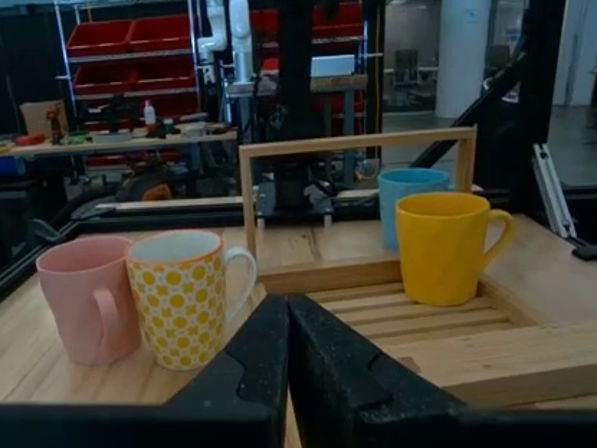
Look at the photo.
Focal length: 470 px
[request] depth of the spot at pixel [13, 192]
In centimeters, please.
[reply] 292.7cm
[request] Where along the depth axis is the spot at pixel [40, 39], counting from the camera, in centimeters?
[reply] 441.5cm
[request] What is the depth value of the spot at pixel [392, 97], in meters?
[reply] 4.672m
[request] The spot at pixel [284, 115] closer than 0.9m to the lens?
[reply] yes
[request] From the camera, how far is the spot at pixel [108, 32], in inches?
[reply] 178.2in
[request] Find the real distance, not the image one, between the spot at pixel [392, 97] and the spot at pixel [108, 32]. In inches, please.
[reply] 113.4in
